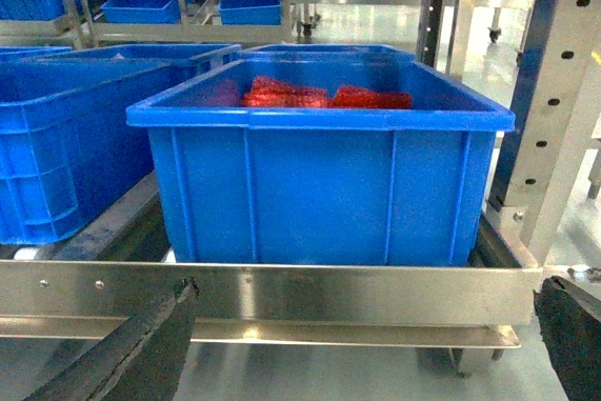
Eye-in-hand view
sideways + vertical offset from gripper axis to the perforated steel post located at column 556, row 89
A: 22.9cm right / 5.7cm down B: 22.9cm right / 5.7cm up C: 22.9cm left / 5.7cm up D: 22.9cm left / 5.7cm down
A: 22.9cm right / 5.7cm down
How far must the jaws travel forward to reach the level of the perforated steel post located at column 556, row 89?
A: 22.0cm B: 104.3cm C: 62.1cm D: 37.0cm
D: 37.0cm
